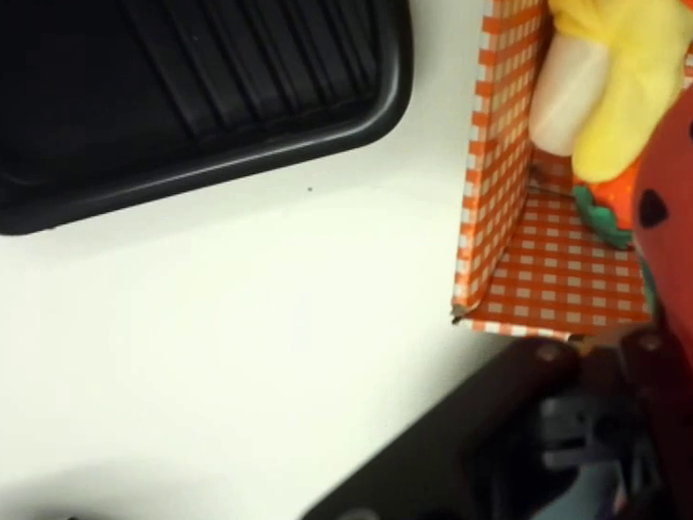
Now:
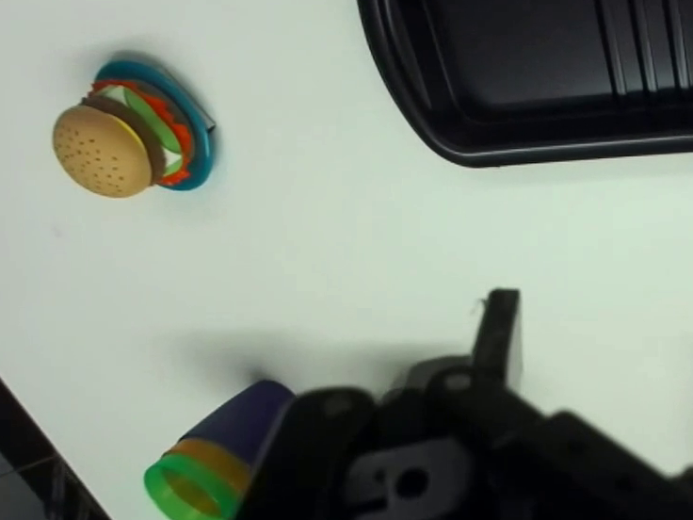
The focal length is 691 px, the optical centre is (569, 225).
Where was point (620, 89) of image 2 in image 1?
[187, 117]
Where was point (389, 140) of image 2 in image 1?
out of view
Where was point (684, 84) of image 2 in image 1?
[255, 99]
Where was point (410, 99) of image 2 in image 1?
out of view
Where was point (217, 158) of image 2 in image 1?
out of view
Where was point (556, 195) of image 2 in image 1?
[155, 256]
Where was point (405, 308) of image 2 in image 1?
[9, 439]
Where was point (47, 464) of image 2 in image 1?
out of view
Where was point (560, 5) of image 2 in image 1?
[89, 30]
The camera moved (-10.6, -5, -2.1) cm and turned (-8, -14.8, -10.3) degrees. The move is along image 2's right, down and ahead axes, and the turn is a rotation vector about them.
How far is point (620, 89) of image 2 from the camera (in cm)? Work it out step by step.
Same point in image 1: (187, 117)
Lens distortion: small
Without the rotation = (187, 117) rotated by (8, 14.8, 10.3) degrees = (416, -17)
Disparity in x = 416 - 620 = -204 px
Pixels from centre = 416 - 569 = -153 px
Depth = (focal length * move right - pixels from centre * move ahead) / disparity = (691 * (-10.6) - (-153) * (-2.1)) / (-204) = (-7324.6 - 321.3) / (-204) = -7645.9 / (-204) = 37.5 cm
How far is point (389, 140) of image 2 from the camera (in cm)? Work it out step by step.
Same point in image 1: out of view, so can't triangulate
Depth by eye ≈ 44.6 cm
